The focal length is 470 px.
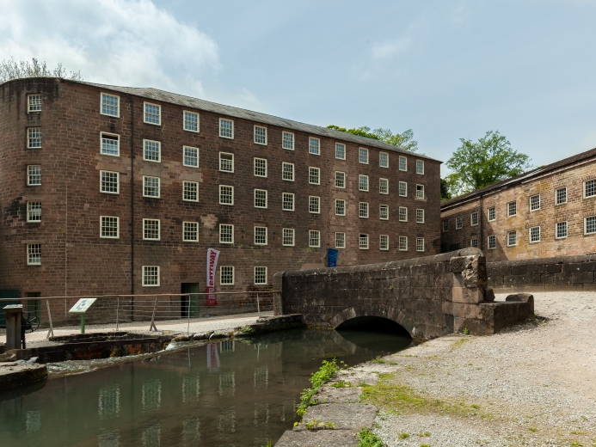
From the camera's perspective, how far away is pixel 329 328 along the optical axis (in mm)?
17666

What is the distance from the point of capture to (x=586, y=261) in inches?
550

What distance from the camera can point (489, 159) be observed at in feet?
158

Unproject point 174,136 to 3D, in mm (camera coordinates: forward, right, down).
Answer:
(27738, -7258, -5123)

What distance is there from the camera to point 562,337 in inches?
334

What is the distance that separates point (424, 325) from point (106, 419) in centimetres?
817

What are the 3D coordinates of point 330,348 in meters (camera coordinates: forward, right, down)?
(13.94, 0.97, 3.72)

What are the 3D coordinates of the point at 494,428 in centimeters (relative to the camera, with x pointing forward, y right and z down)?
(424, 178, 186)

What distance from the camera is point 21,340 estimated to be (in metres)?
12.0

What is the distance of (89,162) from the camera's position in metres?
25.1

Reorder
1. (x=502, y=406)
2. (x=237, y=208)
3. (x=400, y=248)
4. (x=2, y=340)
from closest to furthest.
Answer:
(x=502, y=406) < (x=2, y=340) < (x=237, y=208) < (x=400, y=248)

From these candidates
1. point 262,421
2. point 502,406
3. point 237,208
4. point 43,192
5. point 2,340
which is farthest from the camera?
point 237,208

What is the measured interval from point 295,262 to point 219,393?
22470 mm

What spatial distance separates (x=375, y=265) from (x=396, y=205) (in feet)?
73.0

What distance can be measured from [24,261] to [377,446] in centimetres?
2484

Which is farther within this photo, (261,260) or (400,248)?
(400,248)

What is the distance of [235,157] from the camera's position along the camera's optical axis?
1177 inches

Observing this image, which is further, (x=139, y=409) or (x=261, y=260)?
(x=261, y=260)

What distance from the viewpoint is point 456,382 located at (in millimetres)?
5990

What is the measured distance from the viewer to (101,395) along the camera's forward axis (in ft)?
29.8

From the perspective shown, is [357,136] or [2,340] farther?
[357,136]

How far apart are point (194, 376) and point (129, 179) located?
710 inches

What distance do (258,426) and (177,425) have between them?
125 centimetres
